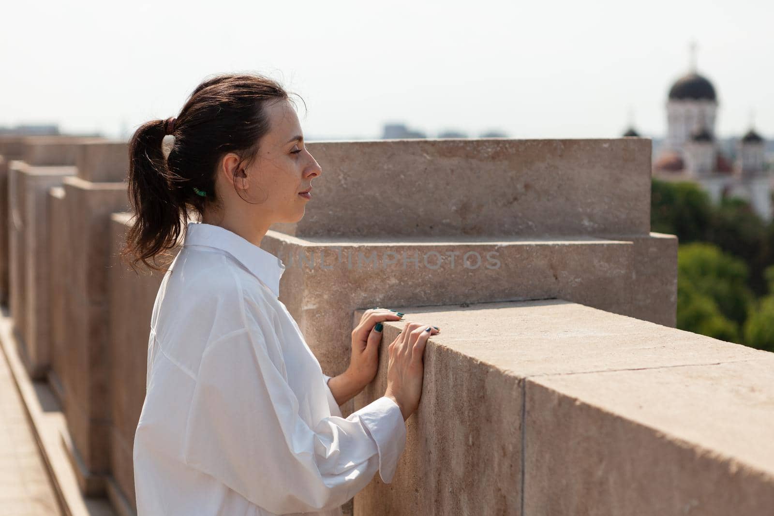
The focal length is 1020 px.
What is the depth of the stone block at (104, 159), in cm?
687.5
